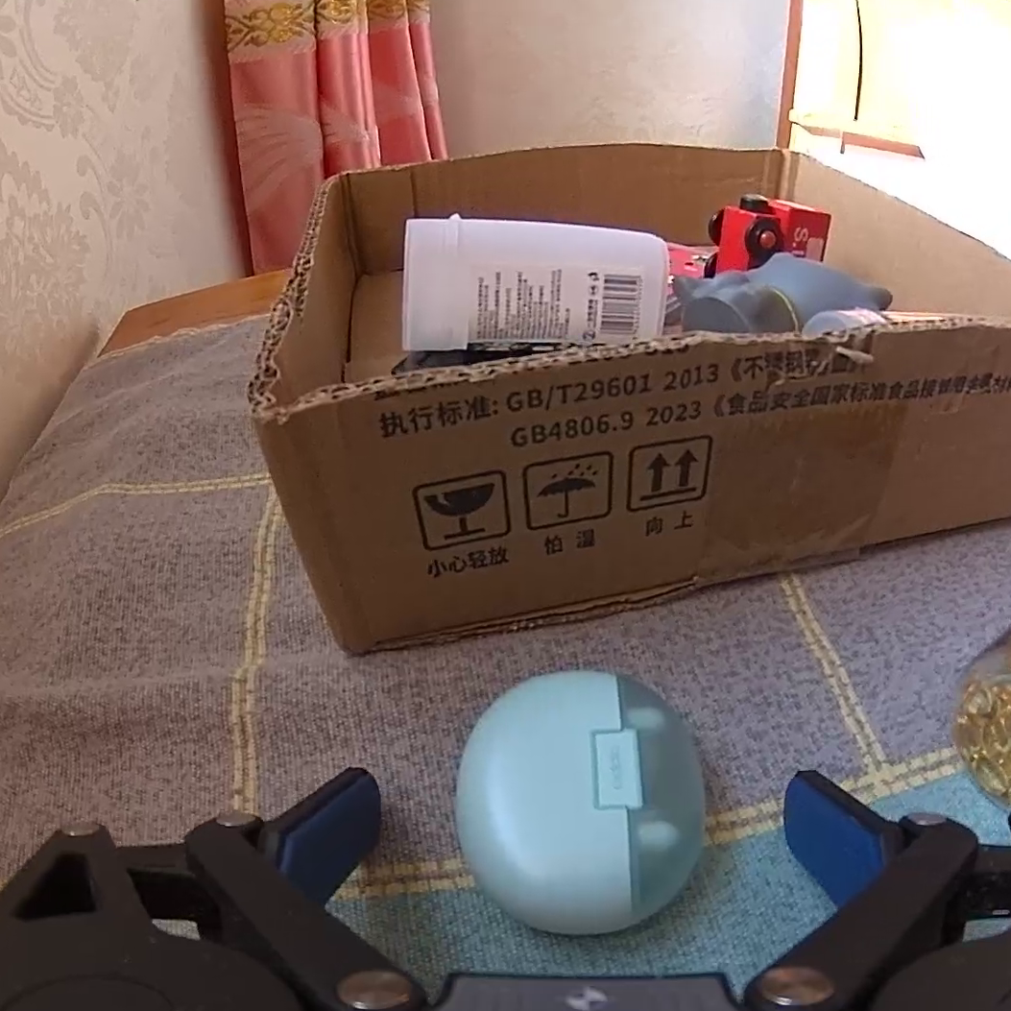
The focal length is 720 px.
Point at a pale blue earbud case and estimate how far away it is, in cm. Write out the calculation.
Position in the image: (580, 794)
Opposite edges: (456, 802), (704, 802)
Size in pixels = 704 - 456 = 248 px
Real size ≈ 5.0 cm
Distance from the camera = focal length · real size / size in pixels = 720 · 5.0 / 248 = 14.5 cm
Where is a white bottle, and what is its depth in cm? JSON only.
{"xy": [478, 282], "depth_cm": 19.6}
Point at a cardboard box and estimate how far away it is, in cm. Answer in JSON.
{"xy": [606, 477], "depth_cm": 15.9}
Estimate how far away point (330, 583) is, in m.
0.159
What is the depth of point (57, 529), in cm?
20.9
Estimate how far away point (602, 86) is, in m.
1.108
